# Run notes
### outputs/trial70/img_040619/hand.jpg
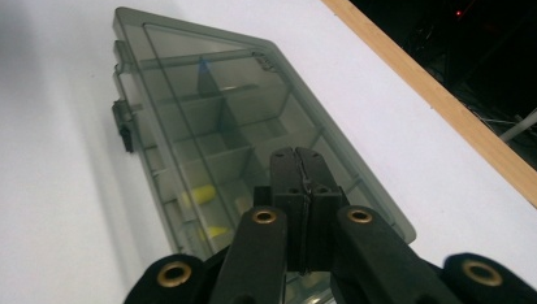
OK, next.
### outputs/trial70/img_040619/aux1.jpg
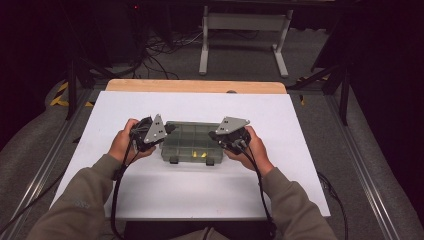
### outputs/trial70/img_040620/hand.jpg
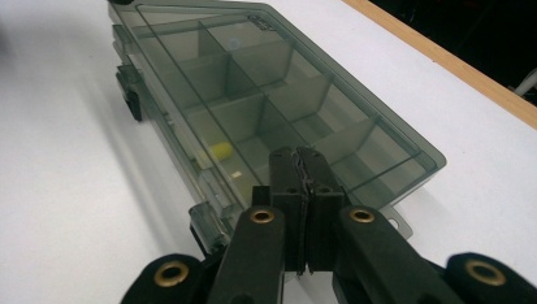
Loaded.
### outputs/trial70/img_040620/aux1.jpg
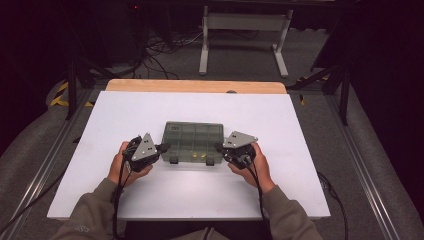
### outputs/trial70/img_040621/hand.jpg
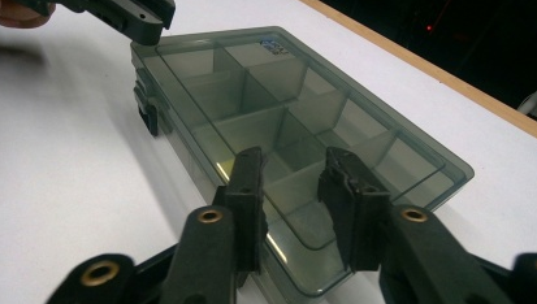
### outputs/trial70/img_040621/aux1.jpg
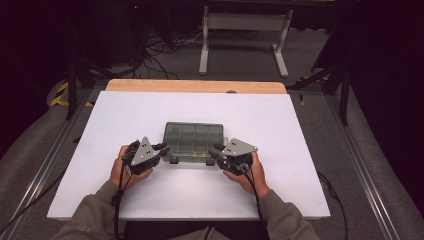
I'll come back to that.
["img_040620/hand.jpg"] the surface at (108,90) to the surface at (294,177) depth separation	133 mm.
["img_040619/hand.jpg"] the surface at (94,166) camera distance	199 mm.
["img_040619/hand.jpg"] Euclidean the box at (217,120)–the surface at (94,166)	94 mm.
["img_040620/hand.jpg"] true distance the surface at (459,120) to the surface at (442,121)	22 mm.
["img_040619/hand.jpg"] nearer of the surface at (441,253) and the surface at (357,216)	The surface at (357,216).
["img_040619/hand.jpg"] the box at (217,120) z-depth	224 mm.
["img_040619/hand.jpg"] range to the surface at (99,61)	257 mm.
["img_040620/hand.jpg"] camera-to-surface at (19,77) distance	212 mm.
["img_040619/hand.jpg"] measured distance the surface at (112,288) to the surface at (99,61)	199 mm.
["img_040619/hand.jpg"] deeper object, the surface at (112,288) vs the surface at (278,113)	The surface at (278,113).
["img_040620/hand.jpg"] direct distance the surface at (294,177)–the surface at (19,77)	241 mm.
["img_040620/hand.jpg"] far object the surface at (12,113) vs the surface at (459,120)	The surface at (459,120).
